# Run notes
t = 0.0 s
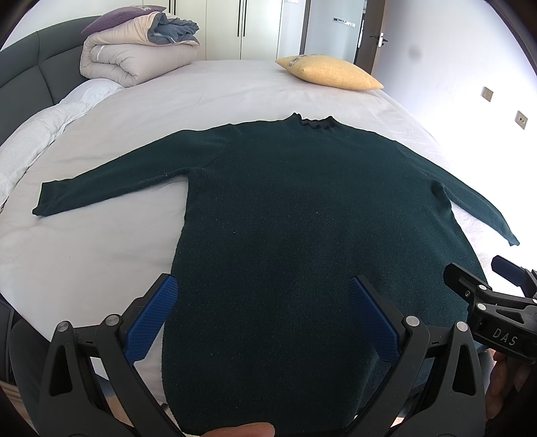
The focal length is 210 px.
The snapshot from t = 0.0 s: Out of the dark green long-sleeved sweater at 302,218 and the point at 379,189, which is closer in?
dark green long-sleeved sweater at 302,218
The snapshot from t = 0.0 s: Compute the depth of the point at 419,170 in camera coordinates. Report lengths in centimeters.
46.6
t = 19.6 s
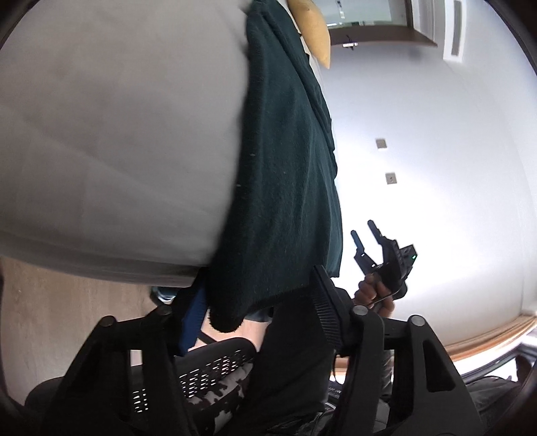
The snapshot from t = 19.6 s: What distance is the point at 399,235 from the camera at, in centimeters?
154.1
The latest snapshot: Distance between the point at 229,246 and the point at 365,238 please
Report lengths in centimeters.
181.4
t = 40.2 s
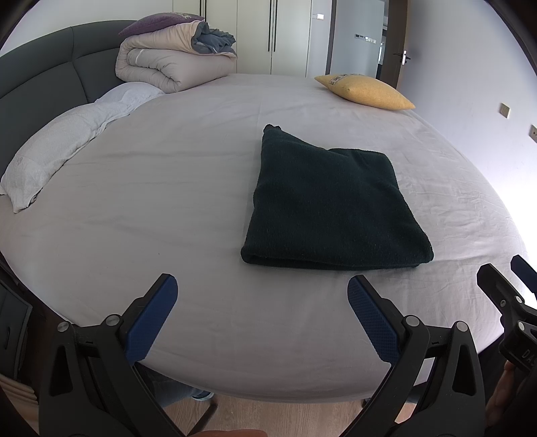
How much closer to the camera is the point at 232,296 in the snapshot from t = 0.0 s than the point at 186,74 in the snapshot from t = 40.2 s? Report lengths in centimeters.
56.3
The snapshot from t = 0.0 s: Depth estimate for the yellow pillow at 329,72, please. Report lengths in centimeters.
79.2
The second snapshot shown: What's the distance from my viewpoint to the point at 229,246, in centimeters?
11.0
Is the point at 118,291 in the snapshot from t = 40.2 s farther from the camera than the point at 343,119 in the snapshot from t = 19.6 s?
no
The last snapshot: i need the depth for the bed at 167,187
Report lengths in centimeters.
31.9
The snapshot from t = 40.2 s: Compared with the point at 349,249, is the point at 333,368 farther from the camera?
no
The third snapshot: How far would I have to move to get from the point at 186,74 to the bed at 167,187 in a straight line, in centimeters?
84.3
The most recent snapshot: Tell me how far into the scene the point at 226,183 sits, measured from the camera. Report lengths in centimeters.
33.1
